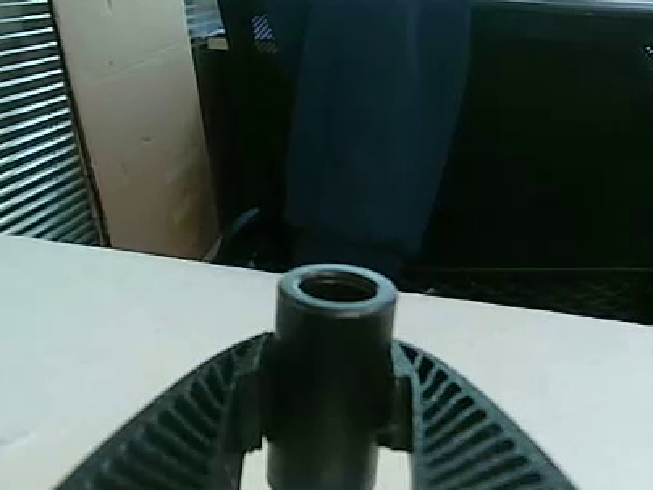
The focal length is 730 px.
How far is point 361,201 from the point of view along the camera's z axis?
2.308 ft

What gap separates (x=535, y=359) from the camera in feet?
1.310

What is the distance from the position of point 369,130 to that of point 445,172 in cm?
10.3

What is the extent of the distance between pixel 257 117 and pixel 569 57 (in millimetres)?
318

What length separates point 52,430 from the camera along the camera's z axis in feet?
1.116

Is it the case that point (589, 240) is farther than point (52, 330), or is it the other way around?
point (589, 240)

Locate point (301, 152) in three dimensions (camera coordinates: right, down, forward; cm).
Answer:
(-2.4, -8.9, 70.3)

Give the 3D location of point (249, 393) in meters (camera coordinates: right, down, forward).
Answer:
(-0.012, 0.024, 0.119)

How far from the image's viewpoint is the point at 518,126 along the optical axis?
693mm

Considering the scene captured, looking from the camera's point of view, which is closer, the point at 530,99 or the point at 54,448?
the point at 54,448

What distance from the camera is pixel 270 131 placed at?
30.31 inches

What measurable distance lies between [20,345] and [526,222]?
0.527 m

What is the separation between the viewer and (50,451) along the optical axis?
32.8 centimetres

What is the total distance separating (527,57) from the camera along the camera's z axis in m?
0.647

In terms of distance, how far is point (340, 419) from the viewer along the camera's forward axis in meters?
0.124

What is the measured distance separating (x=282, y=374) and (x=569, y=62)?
59.9 centimetres

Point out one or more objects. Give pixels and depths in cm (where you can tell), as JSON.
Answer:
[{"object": "sleeve", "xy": [332, 380], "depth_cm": 12.2}, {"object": "dark office chair", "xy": [509, 139], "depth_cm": 70.3}, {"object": "leaning board", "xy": [138, 76]}]

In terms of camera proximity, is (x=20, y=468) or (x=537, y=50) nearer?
(x=20, y=468)
